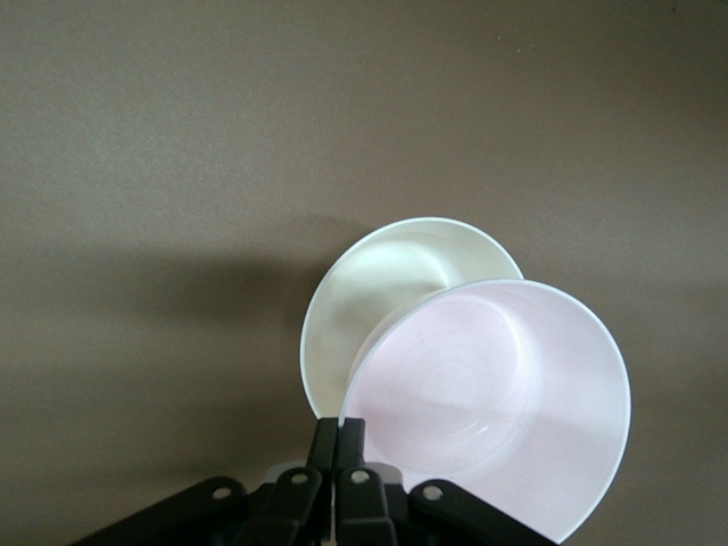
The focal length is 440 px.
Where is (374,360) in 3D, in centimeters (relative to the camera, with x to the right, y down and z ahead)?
(0.3, 3.6, 19.3)

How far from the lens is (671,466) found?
1.149 ft

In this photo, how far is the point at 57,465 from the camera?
0.674 ft

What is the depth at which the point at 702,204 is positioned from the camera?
318 millimetres

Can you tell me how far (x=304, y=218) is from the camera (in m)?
0.228

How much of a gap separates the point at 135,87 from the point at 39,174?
5.7cm

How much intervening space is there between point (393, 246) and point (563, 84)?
0.147m

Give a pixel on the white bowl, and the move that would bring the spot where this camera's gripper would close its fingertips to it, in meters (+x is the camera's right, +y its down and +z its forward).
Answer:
[375, 296], offset (0.015, -0.052, 0.080)

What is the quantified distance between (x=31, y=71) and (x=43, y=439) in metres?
0.163

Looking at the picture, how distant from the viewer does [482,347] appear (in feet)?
0.651

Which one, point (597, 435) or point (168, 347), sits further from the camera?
point (168, 347)

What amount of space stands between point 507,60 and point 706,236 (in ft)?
0.683

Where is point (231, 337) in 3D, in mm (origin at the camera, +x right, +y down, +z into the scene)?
(-69, 30, 224)

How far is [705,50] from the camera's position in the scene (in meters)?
0.298

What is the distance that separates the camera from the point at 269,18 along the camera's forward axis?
21.1cm

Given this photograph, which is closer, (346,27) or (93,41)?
(93,41)

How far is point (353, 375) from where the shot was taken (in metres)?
0.152

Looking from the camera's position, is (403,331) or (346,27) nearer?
(403,331)
